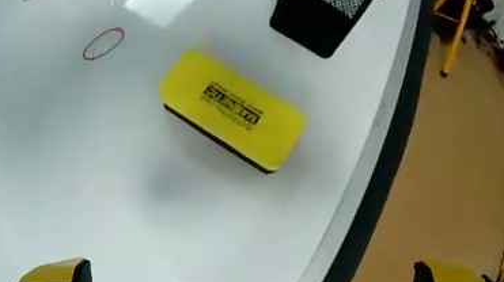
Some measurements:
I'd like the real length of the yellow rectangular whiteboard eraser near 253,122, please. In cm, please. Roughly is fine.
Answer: 11 cm
